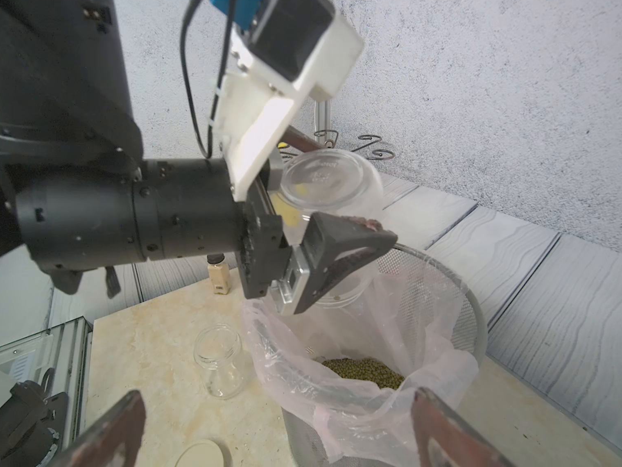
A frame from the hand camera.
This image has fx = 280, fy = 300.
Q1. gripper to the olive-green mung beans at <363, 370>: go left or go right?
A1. right

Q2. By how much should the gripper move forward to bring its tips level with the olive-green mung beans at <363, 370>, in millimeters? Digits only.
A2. 246

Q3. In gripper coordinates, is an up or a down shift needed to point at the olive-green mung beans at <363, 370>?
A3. down

